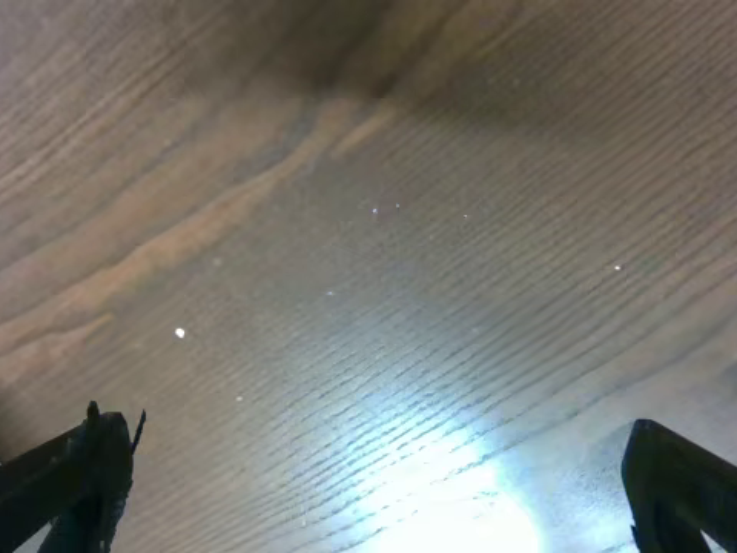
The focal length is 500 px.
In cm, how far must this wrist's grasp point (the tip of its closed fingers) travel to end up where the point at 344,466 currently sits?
16.9

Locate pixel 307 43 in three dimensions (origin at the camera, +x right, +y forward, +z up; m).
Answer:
(-0.028, 0.228, 0.107)

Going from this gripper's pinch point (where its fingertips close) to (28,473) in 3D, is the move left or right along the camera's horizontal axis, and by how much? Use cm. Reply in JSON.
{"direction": "left", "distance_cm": 4.9}

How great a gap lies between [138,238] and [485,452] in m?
0.201

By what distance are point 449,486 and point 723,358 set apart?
0.142 m

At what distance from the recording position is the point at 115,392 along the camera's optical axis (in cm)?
26.0

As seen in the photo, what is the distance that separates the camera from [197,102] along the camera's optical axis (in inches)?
9.31

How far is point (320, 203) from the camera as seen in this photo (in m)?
0.236

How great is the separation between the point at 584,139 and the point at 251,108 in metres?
0.153

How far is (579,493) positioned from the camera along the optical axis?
0.791 ft

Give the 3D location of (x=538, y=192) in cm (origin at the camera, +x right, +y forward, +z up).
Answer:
(7.7, 22.5, 3.8)

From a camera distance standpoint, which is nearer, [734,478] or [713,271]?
[734,478]

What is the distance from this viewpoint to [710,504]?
0.070 metres

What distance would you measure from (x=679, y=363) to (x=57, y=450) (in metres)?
0.245

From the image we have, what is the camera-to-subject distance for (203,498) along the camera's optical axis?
0.861 feet

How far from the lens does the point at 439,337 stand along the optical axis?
0.782 feet

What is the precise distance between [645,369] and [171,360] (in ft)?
0.758

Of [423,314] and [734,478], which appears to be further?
[423,314]

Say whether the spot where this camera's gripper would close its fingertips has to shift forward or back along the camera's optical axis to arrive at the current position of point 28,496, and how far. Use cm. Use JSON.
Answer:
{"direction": "back", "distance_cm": 2.5}

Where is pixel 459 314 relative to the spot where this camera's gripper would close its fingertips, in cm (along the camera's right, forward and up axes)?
(4.2, 14.1, 1.7)

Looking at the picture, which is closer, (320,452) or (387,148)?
(387,148)

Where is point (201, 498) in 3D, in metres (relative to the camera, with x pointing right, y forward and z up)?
(-0.087, 0.263, -0.117)

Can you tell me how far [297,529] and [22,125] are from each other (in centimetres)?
24.7

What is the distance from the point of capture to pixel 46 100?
24.4cm

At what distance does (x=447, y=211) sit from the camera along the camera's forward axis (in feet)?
0.756
